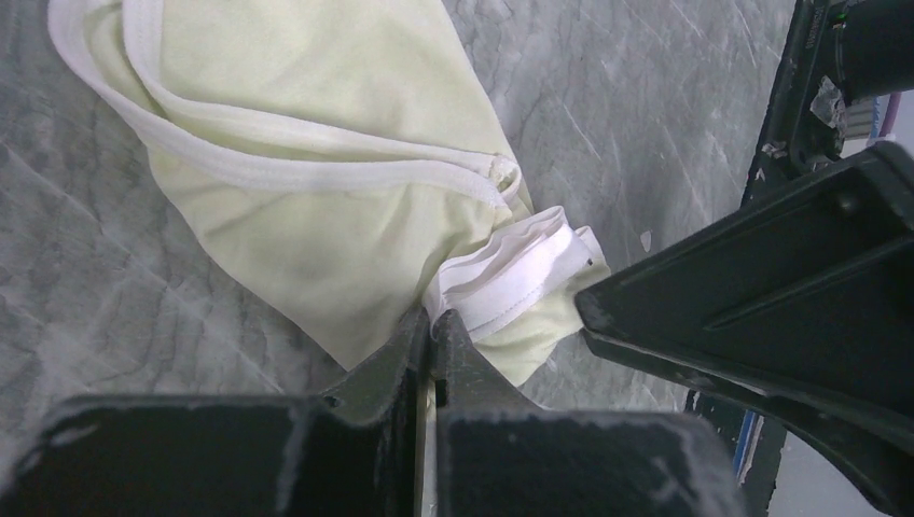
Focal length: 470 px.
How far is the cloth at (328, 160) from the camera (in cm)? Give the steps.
Actual size ≈ 10.0 cm
Edges: (207, 250), (466, 59)
Apparent size = sqrt((466 - 207)^2 + (250 - 59)^2) = 322 px
Depth = focal length * actual size / apparent size = 470 * 10.0 / 322 = 14.6 cm
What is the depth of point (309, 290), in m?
0.133
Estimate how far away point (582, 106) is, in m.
0.199
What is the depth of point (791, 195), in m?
0.118
